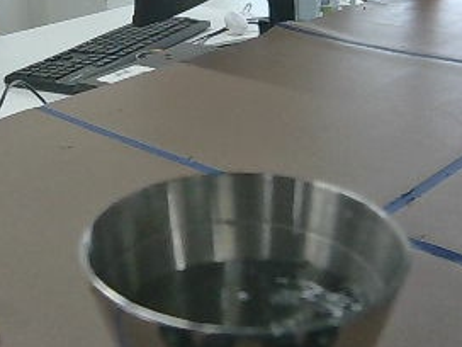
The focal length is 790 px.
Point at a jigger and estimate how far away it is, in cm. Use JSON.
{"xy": [247, 286], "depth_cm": 15.2}
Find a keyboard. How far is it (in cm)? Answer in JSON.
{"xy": [65, 68], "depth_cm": 125.5}
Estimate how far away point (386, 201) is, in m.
0.580
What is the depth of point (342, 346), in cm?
11.4
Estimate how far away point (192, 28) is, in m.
1.478
